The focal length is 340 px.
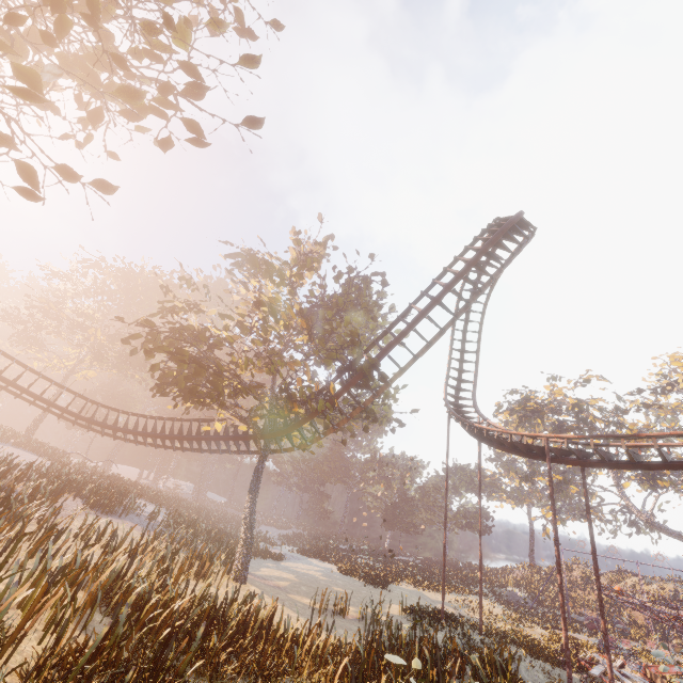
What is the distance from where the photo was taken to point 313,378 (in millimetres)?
16016

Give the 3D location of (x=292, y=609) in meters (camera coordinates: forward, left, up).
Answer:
(15.58, 2.22, -12.24)

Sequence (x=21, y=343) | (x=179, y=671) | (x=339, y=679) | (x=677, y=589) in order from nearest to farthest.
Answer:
1. (x=179, y=671)
2. (x=339, y=679)
3. (x=677, y=589)
4. (x=21, y=343)

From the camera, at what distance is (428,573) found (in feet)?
124

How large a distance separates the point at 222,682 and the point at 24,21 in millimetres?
11196

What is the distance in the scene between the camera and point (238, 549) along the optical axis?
17484 mm

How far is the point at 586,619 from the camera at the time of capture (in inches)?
1217

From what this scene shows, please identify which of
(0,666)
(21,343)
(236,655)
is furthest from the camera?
(21,343)

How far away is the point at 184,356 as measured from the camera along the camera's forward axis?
50.5 feet

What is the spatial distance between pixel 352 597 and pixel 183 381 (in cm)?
1658

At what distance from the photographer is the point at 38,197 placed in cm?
576

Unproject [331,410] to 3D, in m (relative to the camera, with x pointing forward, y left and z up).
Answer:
(16.44, 0.49, -3.31)

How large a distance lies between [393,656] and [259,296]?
16.8m

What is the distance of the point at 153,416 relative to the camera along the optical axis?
25.8 meters

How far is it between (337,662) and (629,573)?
52.9 meters

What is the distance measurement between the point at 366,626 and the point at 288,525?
56.1 m

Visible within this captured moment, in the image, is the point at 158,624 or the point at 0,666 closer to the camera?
the point at 0,666

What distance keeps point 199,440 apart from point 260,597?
12865 millimetres

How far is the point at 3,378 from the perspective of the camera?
22938 mm

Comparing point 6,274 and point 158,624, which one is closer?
point 158,624

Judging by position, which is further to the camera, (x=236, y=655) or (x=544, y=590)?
(x=544, y=590)

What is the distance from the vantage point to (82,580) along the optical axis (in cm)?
673

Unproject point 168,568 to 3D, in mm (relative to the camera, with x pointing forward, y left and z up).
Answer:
(10586, 5376, -7030)
